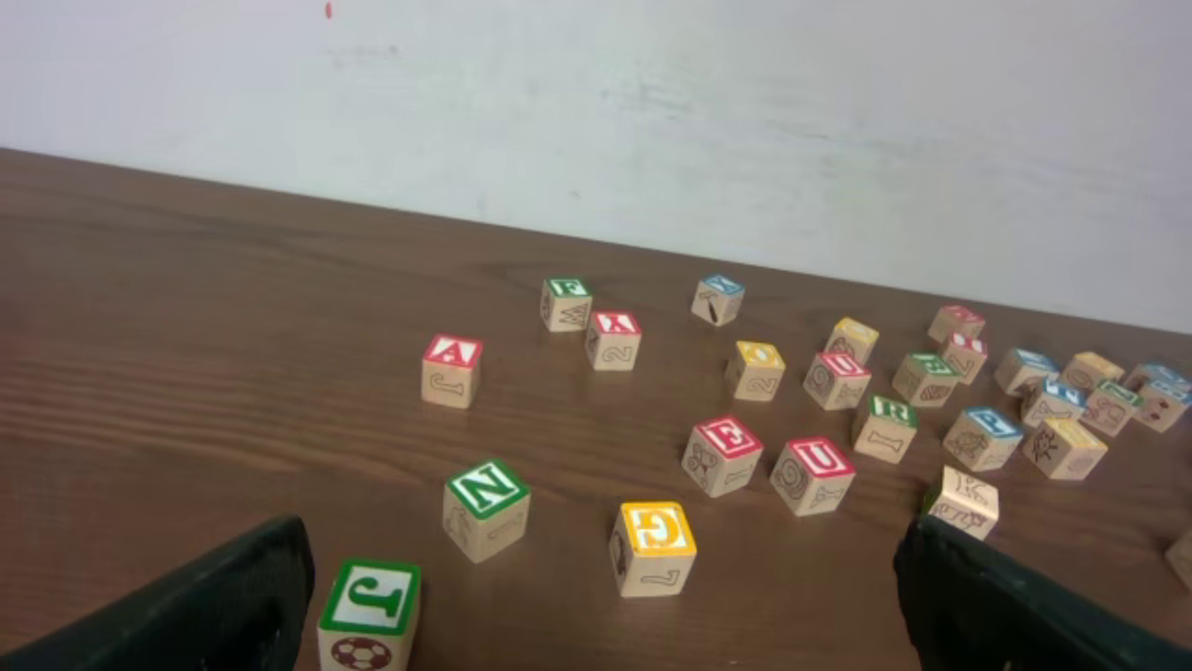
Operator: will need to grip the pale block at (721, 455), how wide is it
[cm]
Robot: It's about 4.5 cm across.
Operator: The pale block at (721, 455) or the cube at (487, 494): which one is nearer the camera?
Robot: It looks like the cube is nearer.
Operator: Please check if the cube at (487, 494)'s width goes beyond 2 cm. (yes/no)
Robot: yes
